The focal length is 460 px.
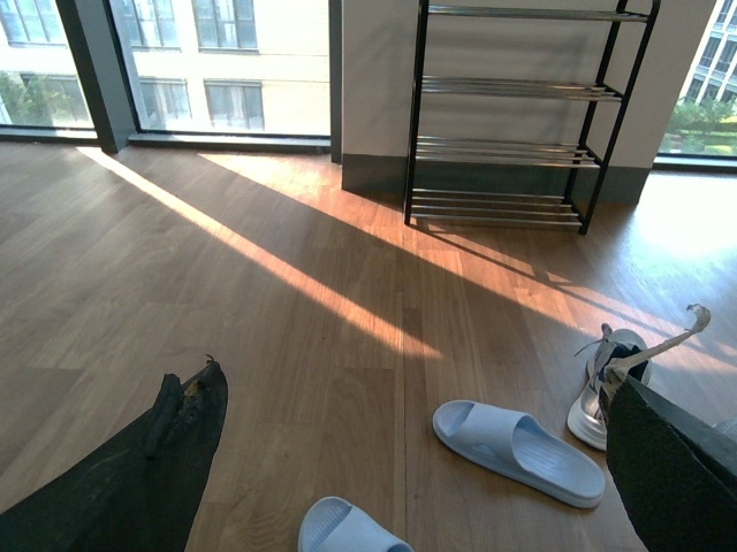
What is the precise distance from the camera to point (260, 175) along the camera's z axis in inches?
60.58

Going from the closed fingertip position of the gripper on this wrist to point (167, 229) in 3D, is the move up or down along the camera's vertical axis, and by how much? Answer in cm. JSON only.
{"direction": "up", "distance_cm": 16.2}

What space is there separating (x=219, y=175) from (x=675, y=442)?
1601 millimetres

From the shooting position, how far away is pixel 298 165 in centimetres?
163.1

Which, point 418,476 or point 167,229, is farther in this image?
point 167,229

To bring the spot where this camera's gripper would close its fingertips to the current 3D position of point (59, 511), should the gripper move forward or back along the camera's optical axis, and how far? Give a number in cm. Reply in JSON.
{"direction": "back", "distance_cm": 4.3}

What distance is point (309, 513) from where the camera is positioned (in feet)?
1.873

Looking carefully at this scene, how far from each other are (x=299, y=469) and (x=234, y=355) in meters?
0.263

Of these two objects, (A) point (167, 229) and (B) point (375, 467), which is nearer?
(B) point (375, 467)

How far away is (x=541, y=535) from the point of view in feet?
1.895

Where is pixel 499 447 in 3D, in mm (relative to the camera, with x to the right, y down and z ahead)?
(183, 232, 640)

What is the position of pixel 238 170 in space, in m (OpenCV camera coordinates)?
(-0.443, -0.384, 1.575)

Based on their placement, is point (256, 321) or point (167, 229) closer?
point (256, 321)

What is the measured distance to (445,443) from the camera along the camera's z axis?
67.7cm

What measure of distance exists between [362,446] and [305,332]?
26.9cm

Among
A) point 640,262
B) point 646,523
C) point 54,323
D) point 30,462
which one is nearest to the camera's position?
point 646,523

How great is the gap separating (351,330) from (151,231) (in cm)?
66.3

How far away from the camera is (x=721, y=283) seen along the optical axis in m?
1.055

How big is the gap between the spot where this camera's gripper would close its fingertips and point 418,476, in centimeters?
59.7

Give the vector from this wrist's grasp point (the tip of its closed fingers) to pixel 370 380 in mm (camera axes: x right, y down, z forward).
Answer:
(-5, 143, 671)

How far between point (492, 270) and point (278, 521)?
2.346ft

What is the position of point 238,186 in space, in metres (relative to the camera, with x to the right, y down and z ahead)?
(-0.410, -0.304, 1.459)

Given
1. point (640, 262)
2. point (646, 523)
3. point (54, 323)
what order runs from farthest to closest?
point (640, 262)
point (54, 323)
point (646, 523)

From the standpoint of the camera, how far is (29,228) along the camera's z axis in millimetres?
1205

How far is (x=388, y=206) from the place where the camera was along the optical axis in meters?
1.361

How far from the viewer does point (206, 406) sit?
88 mm

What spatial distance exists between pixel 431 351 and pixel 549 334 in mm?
242
